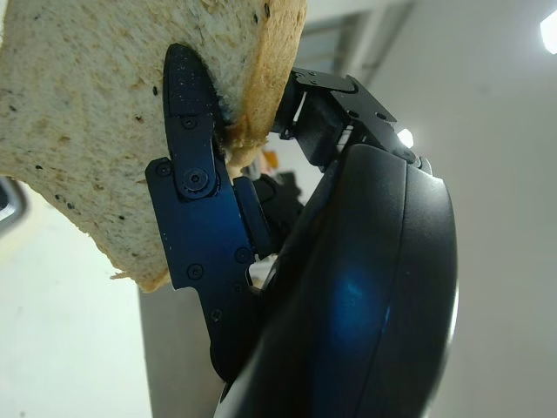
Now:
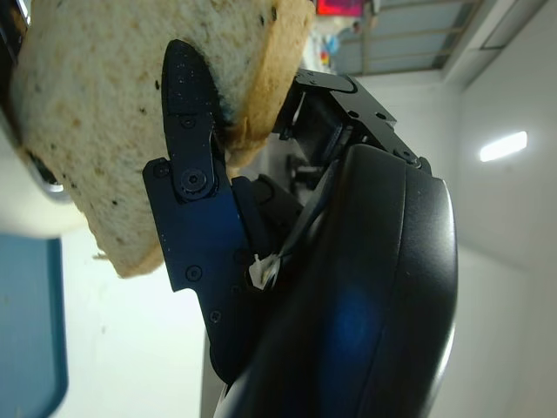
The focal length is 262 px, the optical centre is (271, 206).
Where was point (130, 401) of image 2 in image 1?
out of view
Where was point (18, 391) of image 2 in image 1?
out of view
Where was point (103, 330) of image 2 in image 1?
[11, 401]
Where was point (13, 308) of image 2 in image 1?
out of view
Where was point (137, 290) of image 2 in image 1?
[45, 350]
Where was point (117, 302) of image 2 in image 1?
[22, 368]
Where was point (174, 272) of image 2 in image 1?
on the gripper
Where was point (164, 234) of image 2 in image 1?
on the gripper
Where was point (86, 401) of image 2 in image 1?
out of view
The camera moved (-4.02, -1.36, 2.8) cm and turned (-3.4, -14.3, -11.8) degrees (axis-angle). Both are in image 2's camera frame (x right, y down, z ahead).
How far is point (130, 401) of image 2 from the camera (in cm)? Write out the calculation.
Match in image 1: out of view, so can't triangulate
Depth by eye ≈ 41.3 cm
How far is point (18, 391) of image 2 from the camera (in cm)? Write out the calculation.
Match in image 1: out of view, so can't triangulate
Depth by eye ≈ 25.2 cm
